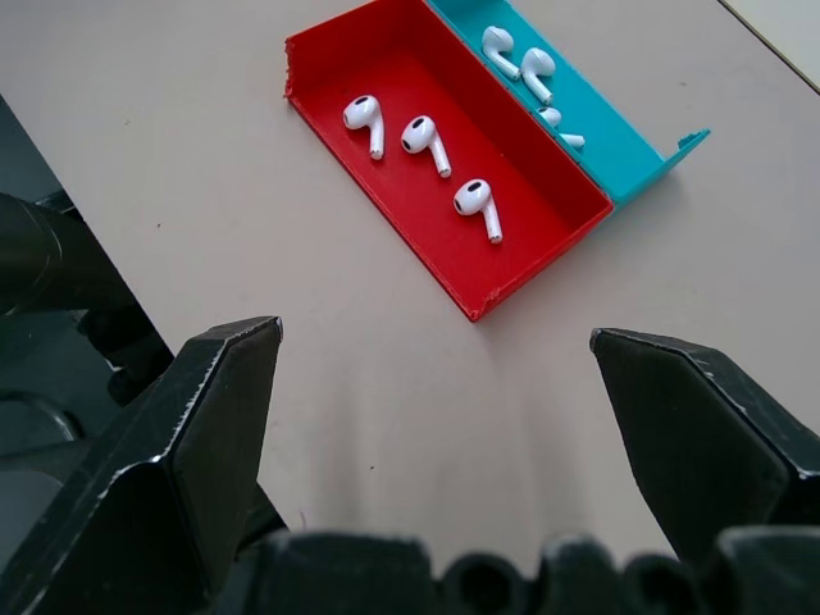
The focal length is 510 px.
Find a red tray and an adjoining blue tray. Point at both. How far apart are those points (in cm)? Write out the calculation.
Red tray: pixel (388, 50), depth ≈ 26.8 cm
Adjoining blue tray: pixel (622, 163), depth ≈ 26.7 cm
Offset across the image ≈ 13.8 cm
Depth offset = 26.8 - 26.7 = 0.1 cm
Straight-line distance = sqrt(offset across the image^2 + depth offset^2) = sqrt(13.8^2 + 0.1^2) = 13.8 cm
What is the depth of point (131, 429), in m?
0.060
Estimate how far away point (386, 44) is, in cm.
26.4
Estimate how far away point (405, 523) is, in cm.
19.5
